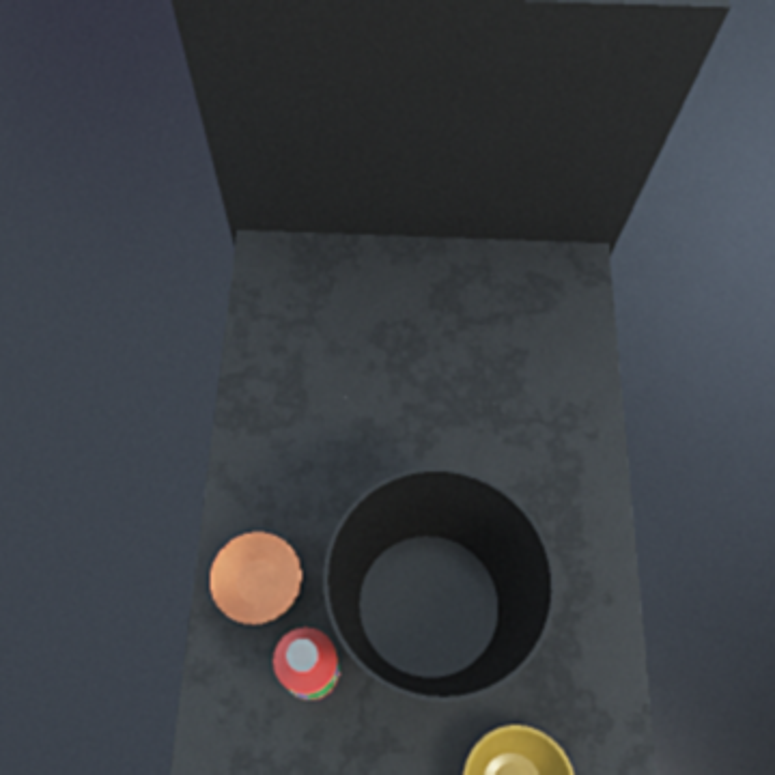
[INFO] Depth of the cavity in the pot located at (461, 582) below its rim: 156 mm
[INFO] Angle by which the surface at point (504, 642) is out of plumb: 15°
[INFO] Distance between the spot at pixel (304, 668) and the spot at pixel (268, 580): 198 mm
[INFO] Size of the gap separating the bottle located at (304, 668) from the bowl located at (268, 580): 34 mm
